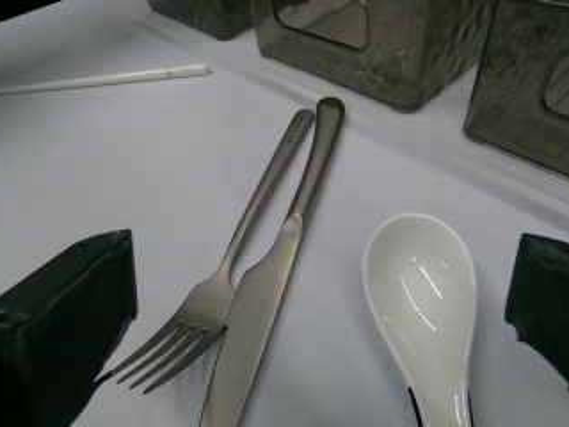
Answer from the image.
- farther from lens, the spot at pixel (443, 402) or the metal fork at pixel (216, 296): The metal fork at pixel (216, 296).
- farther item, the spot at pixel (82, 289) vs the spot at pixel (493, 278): The spot at pixel (493, 278).
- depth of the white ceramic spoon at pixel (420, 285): 14.9 cm.
